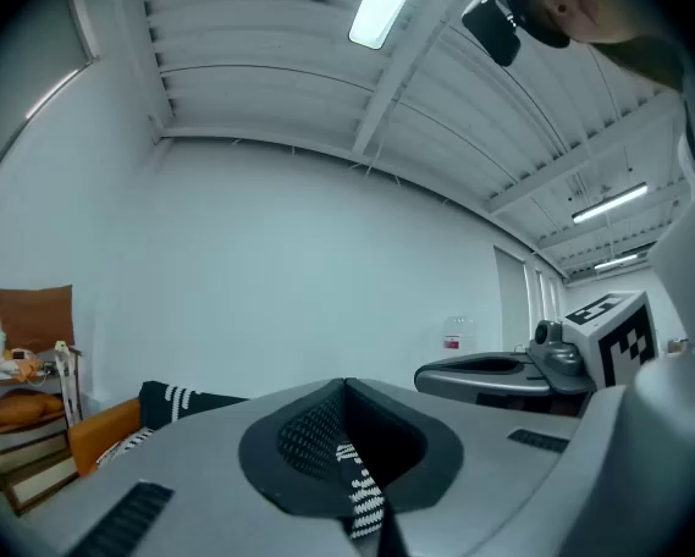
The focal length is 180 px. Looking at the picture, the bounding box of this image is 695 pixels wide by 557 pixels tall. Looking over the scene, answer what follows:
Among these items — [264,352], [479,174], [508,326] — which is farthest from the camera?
[508,326]

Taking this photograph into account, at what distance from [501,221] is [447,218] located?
113.6cm

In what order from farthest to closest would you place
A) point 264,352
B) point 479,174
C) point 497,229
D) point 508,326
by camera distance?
point 497,229
point 508,326
point 479,174
point 264,352

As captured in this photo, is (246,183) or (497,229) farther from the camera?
(497,229)

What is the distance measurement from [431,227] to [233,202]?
76.97 inches

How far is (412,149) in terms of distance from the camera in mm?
1686

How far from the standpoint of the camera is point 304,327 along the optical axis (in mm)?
1249

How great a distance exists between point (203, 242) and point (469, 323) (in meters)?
2.209

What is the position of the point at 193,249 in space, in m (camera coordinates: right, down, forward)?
(-1.123, -0.223, 1.116)

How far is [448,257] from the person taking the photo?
1.916 m

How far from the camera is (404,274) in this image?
5.405ft

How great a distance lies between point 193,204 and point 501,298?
363.3 cm

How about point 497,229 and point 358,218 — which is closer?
point 358,218

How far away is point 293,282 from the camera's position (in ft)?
4.283

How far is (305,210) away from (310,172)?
44.5cm

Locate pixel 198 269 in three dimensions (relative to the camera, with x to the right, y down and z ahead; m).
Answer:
(-1.056, -0.076, 1.101)

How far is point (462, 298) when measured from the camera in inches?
72.32

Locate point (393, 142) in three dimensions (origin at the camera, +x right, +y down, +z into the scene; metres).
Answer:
(0.471, -1.386, 1.627)

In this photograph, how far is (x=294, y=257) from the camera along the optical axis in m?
1.358

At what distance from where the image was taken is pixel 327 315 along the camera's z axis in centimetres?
132.8

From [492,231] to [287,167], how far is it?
9.811ft

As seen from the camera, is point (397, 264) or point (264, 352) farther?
point (397, 264)

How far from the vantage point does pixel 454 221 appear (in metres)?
2.128
